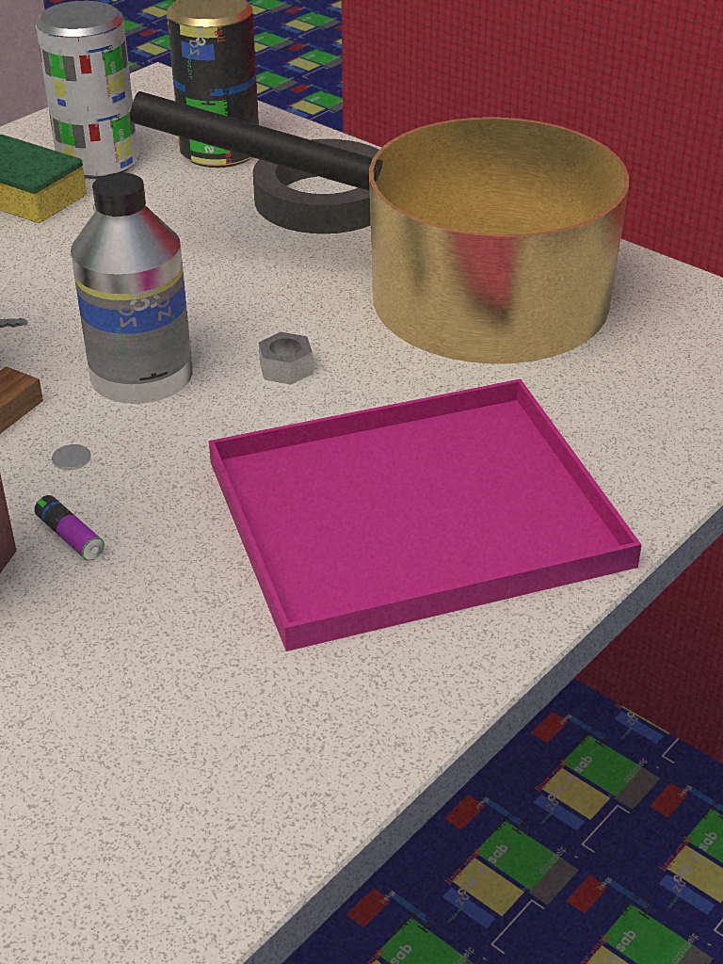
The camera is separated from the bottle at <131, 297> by 33.3 inches.
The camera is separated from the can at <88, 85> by 42.5 inches.
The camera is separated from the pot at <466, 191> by 40.4 inches.
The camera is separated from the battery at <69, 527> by 30.7 inches.
